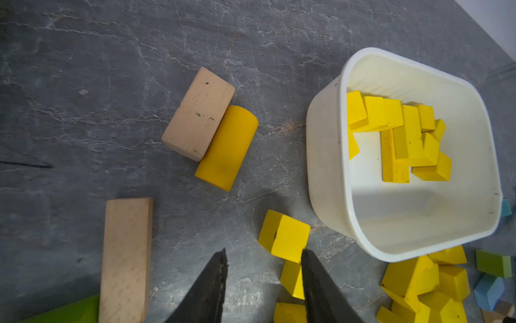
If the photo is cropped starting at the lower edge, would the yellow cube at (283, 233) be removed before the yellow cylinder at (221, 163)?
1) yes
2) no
1)
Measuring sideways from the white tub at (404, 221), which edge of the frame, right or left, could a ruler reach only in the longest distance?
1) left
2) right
1)
